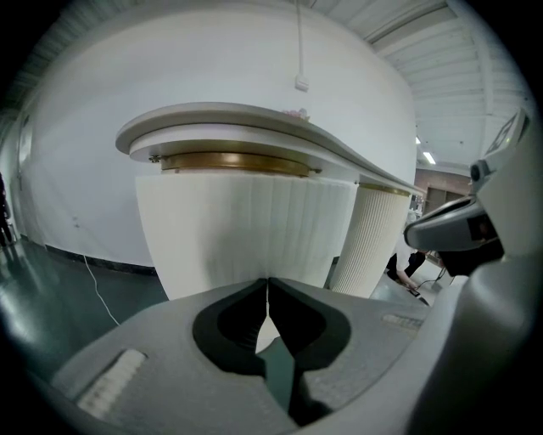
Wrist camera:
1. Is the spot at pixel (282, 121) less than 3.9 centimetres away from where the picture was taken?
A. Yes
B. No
B
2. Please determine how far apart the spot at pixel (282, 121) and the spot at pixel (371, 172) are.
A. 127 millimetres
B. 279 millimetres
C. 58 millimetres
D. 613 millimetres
B
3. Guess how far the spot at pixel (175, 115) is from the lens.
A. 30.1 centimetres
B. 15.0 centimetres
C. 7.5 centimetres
C
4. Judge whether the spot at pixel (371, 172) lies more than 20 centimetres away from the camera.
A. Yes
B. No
A
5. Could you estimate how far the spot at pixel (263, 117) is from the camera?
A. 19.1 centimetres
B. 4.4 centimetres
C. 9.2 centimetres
C
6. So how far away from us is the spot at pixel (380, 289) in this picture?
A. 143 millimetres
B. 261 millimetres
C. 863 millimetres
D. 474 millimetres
C
